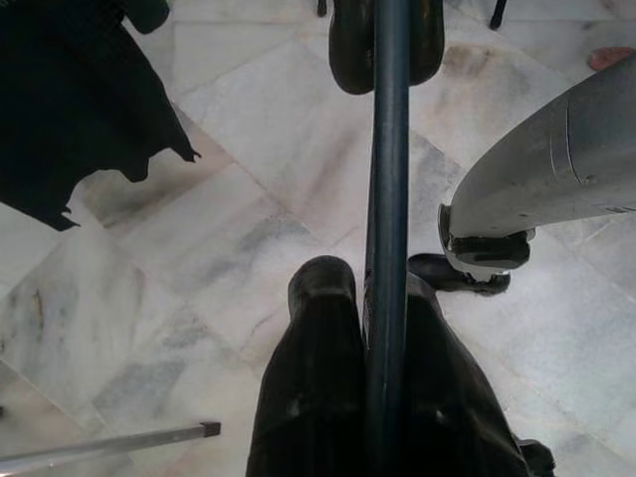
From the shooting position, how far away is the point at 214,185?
0.886 m

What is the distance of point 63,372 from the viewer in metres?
0.839

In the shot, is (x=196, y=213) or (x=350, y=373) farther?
(x=196, y=213)

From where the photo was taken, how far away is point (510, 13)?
38.53 inches

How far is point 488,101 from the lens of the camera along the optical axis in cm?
91.8

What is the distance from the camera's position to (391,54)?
63 mm

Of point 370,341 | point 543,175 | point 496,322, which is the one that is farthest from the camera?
point 496,322

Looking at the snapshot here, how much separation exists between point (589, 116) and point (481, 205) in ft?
0.431

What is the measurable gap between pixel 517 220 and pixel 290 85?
0.714 metres

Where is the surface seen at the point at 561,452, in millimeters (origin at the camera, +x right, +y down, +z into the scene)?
(413, 362, 678)

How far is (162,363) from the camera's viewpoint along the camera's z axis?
812mm

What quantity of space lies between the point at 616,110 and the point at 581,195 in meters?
0.059

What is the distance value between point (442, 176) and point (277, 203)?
364 mm

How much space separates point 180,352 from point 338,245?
38.2 centimetres

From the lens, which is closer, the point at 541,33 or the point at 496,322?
the point at 496,322

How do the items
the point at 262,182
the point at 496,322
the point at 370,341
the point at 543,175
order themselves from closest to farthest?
the point at 370,341
the point at 543,175
the point at 496,322
the point at 262,182

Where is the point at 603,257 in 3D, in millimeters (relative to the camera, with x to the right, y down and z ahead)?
(534, 35, 746)

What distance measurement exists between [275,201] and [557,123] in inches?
25.52

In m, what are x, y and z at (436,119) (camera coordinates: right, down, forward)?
(0.271, -0.271, 0.921)

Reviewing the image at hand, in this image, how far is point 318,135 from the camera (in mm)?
876

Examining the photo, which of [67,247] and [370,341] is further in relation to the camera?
[67,247]

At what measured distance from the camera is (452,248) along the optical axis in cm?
45.4

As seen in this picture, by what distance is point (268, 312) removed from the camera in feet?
2.640
